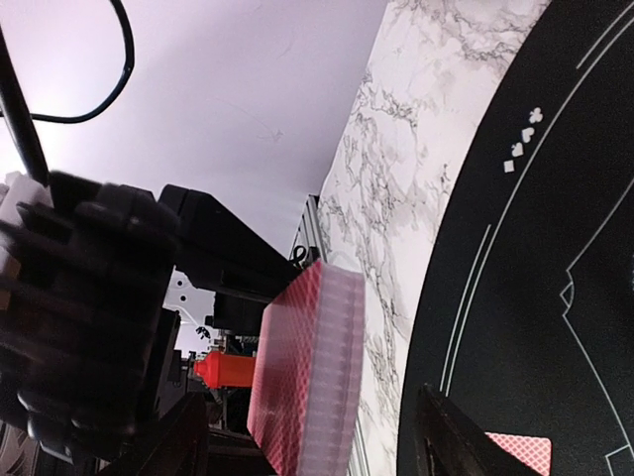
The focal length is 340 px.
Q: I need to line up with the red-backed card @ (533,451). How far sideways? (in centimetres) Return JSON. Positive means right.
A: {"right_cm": 10.3}
